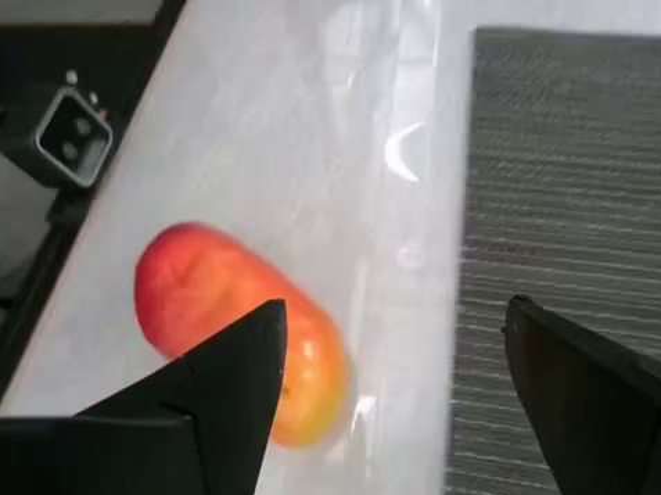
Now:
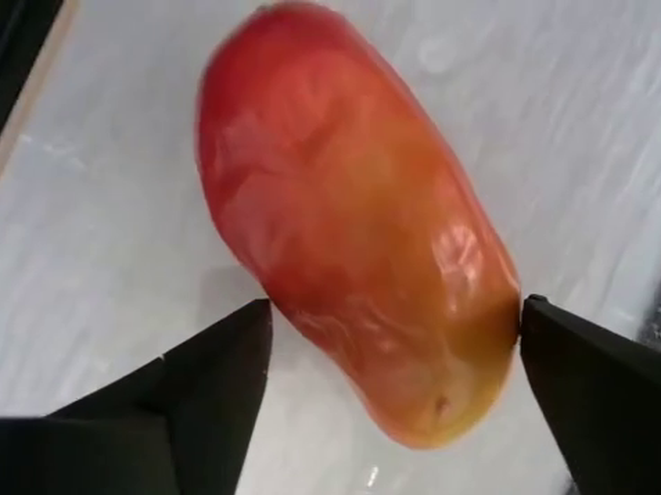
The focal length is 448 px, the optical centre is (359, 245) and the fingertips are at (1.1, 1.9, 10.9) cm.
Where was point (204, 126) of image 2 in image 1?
[135, 286]
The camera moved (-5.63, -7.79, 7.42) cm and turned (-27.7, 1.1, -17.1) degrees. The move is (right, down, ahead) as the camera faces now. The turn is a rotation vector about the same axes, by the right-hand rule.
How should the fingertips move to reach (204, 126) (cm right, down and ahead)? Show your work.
Match in image 1: (135, 286)
Lens distortion: small
With the camera's turn undone = (135, 286) rotated by (27.7, -1.1, 17.1) degrees = (130, -20)
Shift in y = -20 - 126 = -146 px
Pixels from centre = -20 - 245 = -265 px
Depth = (focal length * move down - pixels from centre * move ahead) / shift = (448 * (-7.79) - (-265) * 7.42) / (-146) = (-3489.92 - (-1966.3)) / (-146) = -1523.62 / (-146) = 10.4 cm
Right of the camera = (x - centre x) * depth / focal length = (204 - 359) * 10.4 / 448 = -3.6 cm
Down from the camera = (y - centre y) * depth / focal length = (126 - 245) * 10.4 / 448 = -2.8 cm
Offset = (right, down, depth) - fingertips = (-3.6, -2.8, 10.4) - (1.1, 1.9, 10.9) = (-4.7, -4.7, -0.5) cm
Would closing now pinch that exact spot? no
